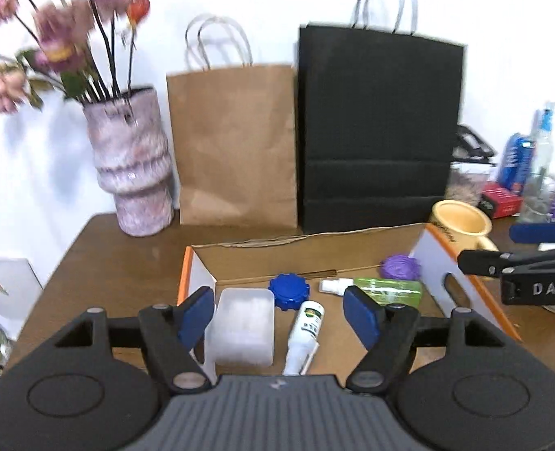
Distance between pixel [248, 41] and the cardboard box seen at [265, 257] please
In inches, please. 13.5 inches
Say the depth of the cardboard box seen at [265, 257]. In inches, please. 15.4 inches
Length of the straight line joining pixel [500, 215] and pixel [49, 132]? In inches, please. 38.0 inches
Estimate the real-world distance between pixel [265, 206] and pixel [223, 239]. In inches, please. 3.5 inches
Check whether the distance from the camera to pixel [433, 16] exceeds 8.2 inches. yes
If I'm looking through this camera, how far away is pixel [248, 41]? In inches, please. 16.9 inches
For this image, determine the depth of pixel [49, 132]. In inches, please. 19.1 inches
